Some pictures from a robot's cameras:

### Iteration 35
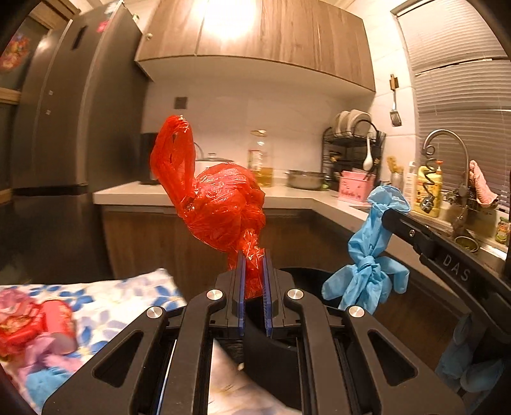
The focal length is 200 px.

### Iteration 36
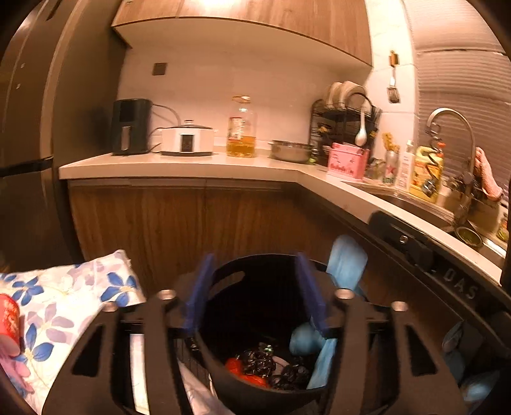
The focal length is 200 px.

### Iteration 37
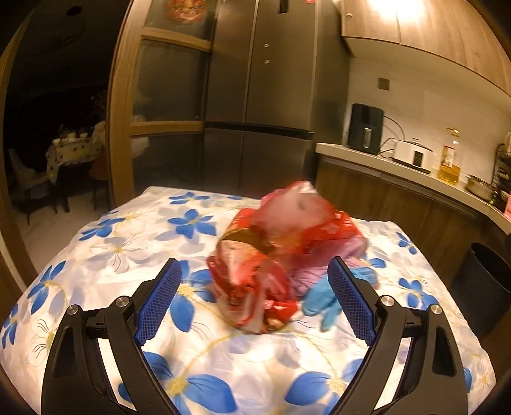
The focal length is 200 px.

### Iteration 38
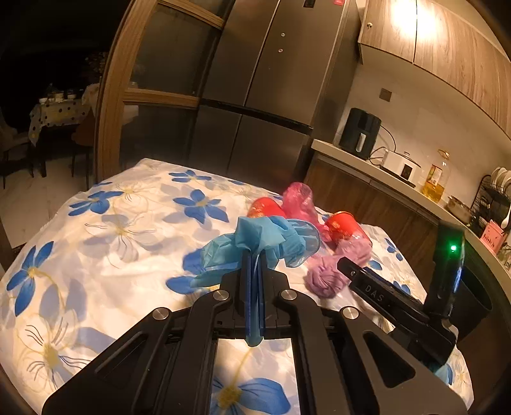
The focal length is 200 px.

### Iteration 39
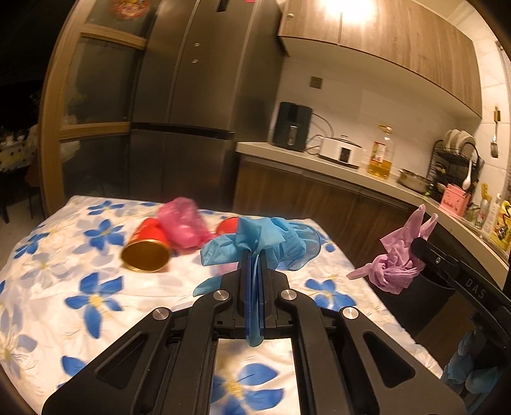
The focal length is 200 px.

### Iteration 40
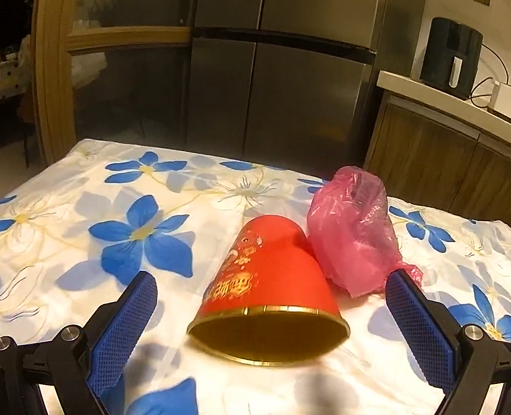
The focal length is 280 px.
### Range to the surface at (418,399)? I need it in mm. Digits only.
124

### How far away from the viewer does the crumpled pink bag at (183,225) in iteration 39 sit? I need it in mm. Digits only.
317

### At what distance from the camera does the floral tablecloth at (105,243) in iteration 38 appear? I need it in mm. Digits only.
182

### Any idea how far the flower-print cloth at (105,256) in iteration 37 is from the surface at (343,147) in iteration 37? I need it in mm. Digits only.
1254

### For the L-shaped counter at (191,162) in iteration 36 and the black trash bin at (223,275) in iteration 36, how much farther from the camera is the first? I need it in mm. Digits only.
370

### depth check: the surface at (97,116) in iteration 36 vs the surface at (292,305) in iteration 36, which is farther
surface at (97,116) in iteration 36

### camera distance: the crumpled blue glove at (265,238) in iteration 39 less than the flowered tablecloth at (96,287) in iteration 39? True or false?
true

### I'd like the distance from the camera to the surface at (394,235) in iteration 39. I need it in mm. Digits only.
169

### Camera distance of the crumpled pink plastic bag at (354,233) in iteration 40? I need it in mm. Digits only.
170

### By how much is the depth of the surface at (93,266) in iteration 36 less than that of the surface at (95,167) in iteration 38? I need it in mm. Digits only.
463

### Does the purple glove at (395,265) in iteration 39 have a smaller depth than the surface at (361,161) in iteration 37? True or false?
true

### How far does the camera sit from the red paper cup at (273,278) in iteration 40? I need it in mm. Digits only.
140

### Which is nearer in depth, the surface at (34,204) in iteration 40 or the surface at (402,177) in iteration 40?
surface at (34,204) in iteration 40

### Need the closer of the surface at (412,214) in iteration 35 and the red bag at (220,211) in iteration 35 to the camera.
red bag at (220,211) in iteration 35

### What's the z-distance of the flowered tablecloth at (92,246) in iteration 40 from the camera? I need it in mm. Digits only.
199

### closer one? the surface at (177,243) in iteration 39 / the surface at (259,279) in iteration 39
surface at (259,279) in iteration 39

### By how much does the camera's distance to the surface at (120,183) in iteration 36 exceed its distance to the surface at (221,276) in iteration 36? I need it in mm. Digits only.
334

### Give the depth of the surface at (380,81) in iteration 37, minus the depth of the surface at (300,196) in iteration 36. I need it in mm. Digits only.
227

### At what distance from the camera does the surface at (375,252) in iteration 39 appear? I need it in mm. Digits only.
889

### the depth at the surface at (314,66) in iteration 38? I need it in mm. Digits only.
679

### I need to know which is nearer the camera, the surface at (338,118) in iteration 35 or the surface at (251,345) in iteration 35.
surface at (251,345) in iteration 35

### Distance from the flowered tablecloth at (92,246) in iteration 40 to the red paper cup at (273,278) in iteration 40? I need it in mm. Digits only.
154

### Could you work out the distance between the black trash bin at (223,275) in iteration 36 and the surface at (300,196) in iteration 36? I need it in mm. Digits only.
543

